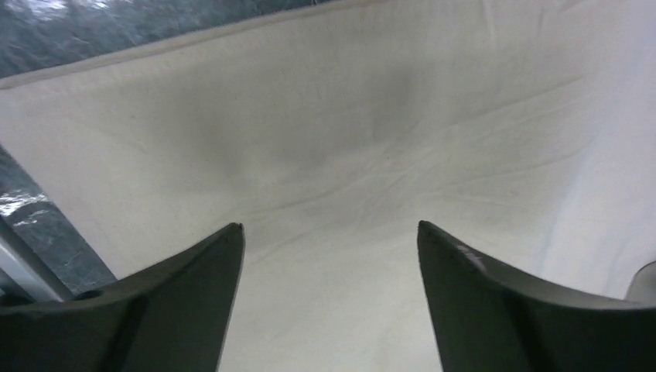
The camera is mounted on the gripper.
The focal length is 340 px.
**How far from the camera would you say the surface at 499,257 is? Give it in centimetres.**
24.3 cm

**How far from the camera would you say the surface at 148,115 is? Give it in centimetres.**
14.3 cm

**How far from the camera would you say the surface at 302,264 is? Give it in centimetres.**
20.6 cm

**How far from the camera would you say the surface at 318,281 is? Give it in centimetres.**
21.6 cm

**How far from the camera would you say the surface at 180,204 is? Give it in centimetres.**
16.8 cm

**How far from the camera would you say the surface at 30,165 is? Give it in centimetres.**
14.2 cm

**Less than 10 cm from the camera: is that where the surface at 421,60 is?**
nope

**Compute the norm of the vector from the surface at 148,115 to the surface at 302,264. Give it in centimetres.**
11.7 cm

